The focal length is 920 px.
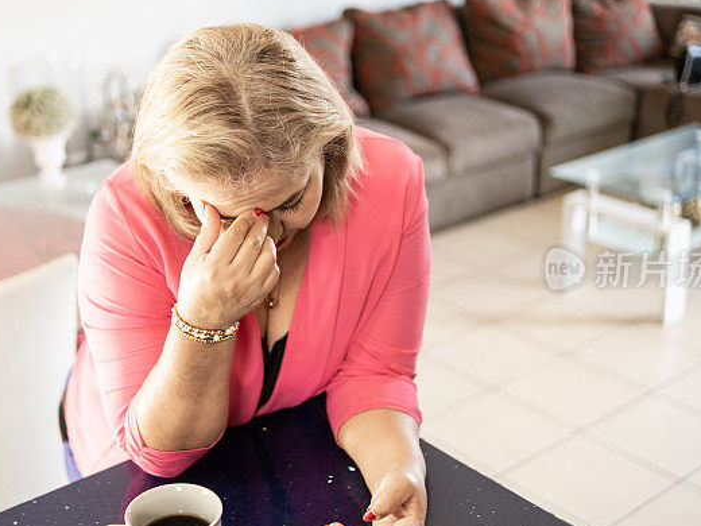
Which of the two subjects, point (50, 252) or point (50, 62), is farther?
point (50, 62)

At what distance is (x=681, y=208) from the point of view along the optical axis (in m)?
3.27

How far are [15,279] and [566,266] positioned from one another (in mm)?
2340

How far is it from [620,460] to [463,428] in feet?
1.35

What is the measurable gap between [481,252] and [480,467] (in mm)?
1444

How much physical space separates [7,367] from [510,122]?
112 inches

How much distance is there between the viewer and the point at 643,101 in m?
4.39

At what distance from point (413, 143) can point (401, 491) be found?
282cm

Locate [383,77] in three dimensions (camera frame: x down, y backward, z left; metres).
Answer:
(-0.80, -4.01, -0.14)

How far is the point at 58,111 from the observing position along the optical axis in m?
3.12

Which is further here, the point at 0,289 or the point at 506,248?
the point at 506,248

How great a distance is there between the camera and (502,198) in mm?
4034

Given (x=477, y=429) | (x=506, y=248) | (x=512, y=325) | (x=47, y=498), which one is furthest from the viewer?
(x=506, y=248)

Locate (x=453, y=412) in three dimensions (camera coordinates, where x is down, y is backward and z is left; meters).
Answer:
(0.42, -2.59, -0.29)

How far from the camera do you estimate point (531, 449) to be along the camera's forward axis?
7.93ft

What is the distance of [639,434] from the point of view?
2.47 m

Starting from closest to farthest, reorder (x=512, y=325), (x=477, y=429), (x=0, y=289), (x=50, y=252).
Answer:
(x=0, y=289) → (x=50, y=252) → (x=477, y=429) → (x=512, y=325)

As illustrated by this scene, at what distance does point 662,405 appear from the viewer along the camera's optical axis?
2612 mm

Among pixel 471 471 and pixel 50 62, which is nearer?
pixel 471 471

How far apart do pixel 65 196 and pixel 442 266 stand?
56.1 inches

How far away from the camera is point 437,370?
2.81m

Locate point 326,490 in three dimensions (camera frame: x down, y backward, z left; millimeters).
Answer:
(247, -1000, 26)

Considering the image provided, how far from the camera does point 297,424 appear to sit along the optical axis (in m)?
1.14
